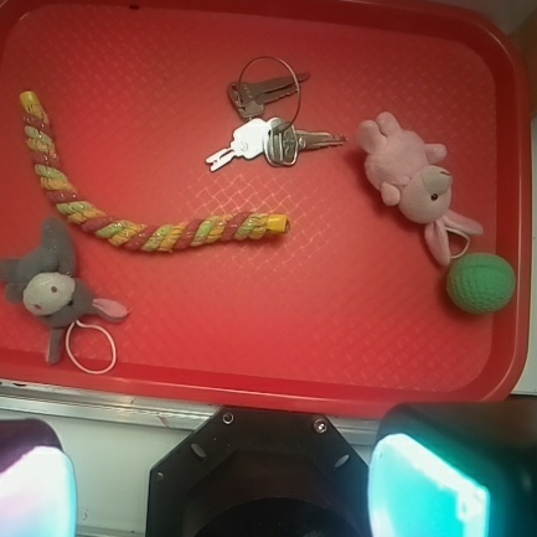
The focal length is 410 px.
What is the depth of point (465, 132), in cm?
29.2
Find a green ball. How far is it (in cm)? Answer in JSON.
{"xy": [479, 282], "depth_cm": 26.3}
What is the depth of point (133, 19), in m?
0.302
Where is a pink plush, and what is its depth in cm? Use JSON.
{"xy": [412, 180], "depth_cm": 26.4}
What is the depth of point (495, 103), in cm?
29.4
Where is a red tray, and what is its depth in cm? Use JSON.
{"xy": [205, 347], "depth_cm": 28.4}
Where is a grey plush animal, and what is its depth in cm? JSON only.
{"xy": [46, 282], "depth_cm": 24.7}
